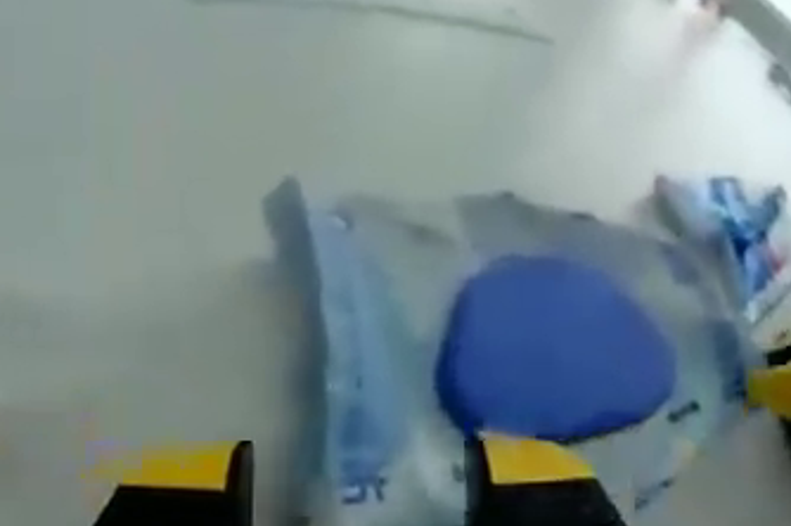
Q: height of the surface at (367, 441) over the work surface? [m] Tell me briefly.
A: It's 0.016 metres up.
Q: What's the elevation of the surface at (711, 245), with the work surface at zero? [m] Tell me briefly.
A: Its height is 0.025 metres.
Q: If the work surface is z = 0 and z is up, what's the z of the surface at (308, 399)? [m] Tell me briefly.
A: It's 0.000 metres up.
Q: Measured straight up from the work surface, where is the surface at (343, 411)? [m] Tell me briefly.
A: It's 0.019 metres up.
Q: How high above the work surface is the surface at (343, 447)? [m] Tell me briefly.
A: Its height is 0.016 metres.
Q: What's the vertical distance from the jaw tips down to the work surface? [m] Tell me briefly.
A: The tips are 0.016 metres up.
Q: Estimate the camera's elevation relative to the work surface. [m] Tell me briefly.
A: It's 0.140 metres up.
